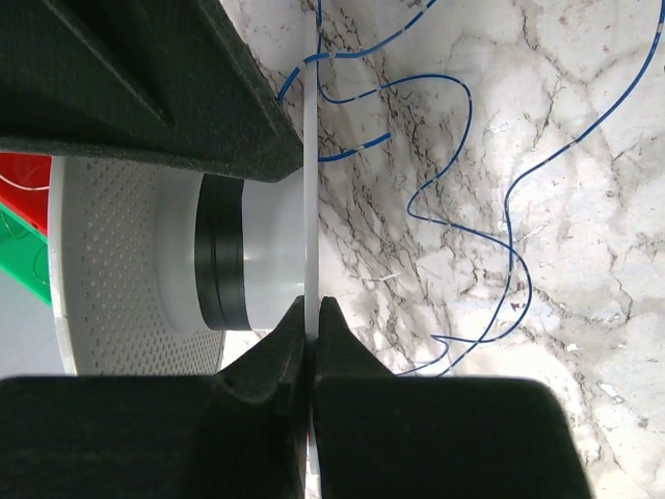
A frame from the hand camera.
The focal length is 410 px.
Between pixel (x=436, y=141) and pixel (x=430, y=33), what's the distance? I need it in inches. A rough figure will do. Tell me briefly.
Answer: Roughly 2 in in a straight line.
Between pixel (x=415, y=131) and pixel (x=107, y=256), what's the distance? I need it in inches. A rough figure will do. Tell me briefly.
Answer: Roughly 7 in in a straight line.
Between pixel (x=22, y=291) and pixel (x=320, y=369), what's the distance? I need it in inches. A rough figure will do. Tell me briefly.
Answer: Roughly 22 in in a straight line.
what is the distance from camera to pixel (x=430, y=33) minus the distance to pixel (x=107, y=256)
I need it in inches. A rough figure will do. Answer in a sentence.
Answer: The gap is 4 in.
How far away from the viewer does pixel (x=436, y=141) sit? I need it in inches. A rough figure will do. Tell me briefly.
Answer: Approximately 9 in.
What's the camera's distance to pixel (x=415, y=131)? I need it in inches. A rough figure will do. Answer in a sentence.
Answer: Pixel (x=415, y=131) sits about 9 in away.
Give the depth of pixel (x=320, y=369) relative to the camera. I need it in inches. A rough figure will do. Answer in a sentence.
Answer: It's roughly 3 in from the lens.
